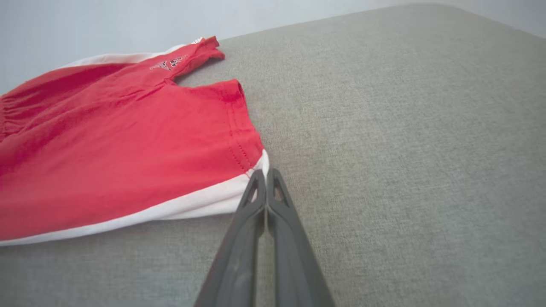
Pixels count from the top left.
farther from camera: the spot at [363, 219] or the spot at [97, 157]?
the spot at [97, 157]

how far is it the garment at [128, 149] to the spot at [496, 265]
26.1 centimeters

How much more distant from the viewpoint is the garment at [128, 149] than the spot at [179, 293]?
6.3 centimeters

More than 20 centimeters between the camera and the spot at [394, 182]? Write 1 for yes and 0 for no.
0

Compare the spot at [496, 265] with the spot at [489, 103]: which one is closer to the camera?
the spot at [496, 265]

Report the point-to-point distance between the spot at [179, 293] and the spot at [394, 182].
14.7 centimeters

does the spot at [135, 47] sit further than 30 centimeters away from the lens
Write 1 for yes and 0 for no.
1

